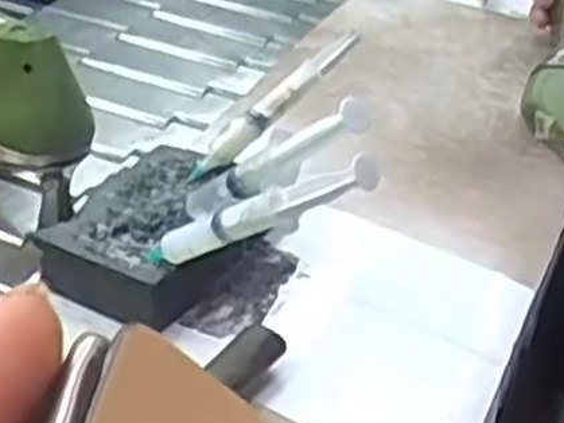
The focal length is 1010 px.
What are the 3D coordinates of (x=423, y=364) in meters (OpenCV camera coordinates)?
(0.074, 0.080, 0.533)

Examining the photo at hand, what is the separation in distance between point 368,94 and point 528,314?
26.6 cm

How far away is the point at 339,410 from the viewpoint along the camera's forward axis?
1.655 ft

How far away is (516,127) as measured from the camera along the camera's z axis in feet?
2.44

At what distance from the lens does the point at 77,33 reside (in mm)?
972

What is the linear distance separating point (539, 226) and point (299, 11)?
489 millimetres

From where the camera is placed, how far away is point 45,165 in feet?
2.12

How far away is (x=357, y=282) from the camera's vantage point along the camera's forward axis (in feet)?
1.86

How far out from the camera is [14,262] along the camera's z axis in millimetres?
642

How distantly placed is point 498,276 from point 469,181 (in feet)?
0.34

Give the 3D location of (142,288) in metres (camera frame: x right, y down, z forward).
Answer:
(-0.071, 0.039, 0.512)

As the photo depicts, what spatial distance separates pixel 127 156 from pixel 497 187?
280 millimetres

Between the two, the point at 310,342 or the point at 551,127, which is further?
the point at 551,127

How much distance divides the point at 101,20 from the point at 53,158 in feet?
1.29

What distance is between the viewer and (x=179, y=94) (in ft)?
2.93

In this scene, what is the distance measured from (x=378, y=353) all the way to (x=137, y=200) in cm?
16.1

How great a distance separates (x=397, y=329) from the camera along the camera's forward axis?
547 mm

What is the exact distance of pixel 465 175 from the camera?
68.9 cm

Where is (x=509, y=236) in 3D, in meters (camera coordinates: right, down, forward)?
(0.142, 0.016, 0.635)

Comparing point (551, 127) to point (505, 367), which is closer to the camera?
point (505, 367)
